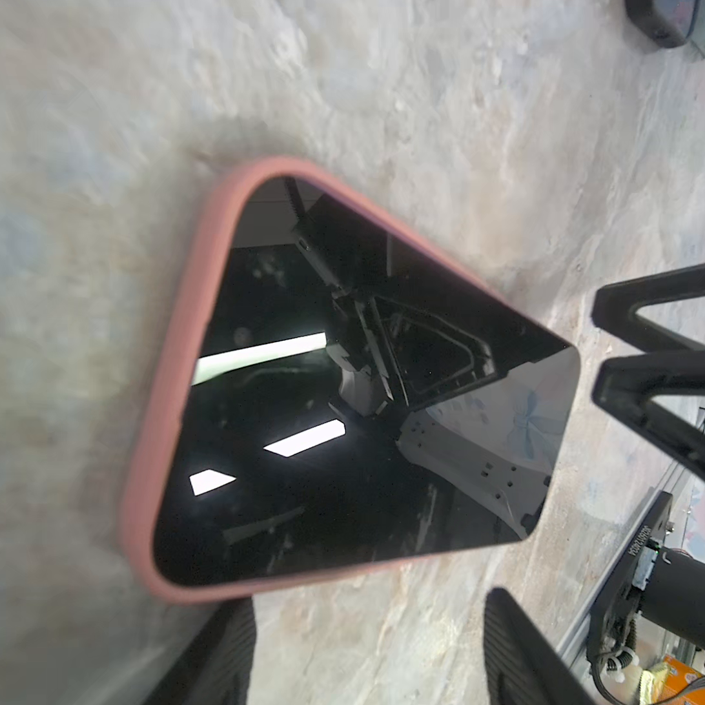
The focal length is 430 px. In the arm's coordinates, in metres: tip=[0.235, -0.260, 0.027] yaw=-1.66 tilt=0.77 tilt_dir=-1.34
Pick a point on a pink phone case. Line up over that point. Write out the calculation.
Pink phone case: at (166, 396)
Going straight down, the gripper lands at: (339, 593)
Error right in the picture ≈ -0.031 m
Error up in the picture ≈ 0.050 m
Picture right, in the arm's axes = (cos(yaw), sin(yaw)) = (cos(-1.66), sin(-1.66)) = (-0.089, -0.996)
Picture up, in the arm's axes = (-sin(yaw), cos(yaw)) = (0.996, -0.089)
Move = error right × picture right + error up × picture up = -0.031 × (-0.089, -0.996) + 0.050 × (0.996, -0.089) = (0.053, 0.026) m
Target = tip + move = (0.235, -0.260) + (0.053, 0.026) = (0.288, -0.234) m
Distance to move = √(0.053² + 0.026²) = 0.059 m
Lined up to begin with (within 0.02 m)? 0.059 ≥ 0.02, so no
